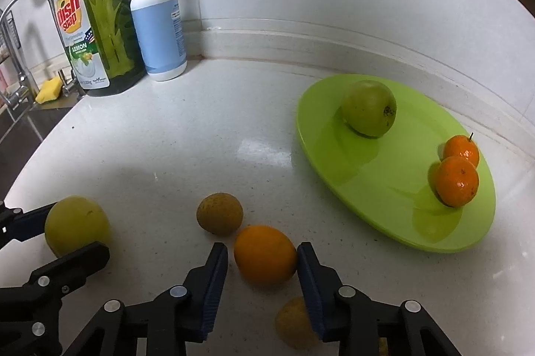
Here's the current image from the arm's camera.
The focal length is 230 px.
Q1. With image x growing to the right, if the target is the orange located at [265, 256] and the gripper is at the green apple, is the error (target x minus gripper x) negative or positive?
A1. Negative

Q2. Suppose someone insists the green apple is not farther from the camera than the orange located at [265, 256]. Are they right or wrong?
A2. Wrong

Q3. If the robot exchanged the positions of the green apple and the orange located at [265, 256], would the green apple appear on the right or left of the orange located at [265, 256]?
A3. Left

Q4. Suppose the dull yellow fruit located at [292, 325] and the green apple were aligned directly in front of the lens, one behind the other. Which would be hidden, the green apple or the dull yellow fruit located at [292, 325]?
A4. The green apple

